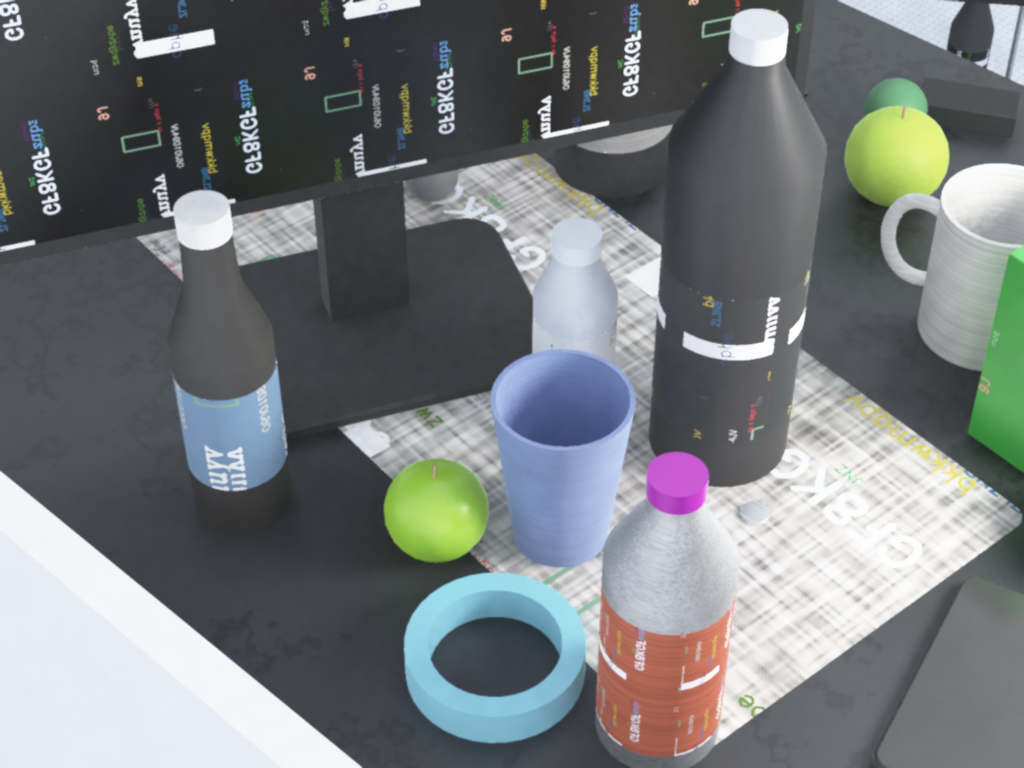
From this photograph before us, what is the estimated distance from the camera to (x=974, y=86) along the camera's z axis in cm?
147.7

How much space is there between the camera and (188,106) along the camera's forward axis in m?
1.133

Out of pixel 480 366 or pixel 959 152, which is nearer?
pixel 480 366

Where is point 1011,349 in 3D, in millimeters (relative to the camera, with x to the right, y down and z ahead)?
(303, -21, 1165)

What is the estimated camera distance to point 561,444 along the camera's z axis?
3.822 ft

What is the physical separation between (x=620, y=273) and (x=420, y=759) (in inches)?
16.78

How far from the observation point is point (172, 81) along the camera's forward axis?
3.666ft

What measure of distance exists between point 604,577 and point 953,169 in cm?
59.5

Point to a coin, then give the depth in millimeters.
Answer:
[754,513], 1182 millimeters

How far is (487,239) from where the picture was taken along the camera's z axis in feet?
4.459

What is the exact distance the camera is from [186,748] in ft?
2.532

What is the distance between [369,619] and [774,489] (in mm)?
267

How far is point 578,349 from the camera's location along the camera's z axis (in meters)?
1.167

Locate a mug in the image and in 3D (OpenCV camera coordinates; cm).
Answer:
[963, 257], at (28.7, -8.1, 122.4)

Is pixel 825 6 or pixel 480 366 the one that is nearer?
pixel 480 366

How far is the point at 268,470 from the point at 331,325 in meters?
0.175

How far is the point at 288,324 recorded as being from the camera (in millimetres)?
1295

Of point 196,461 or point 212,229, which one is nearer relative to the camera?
point 212,229

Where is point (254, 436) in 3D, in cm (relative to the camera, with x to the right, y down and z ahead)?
(-15.0, 3.1, 112.1)
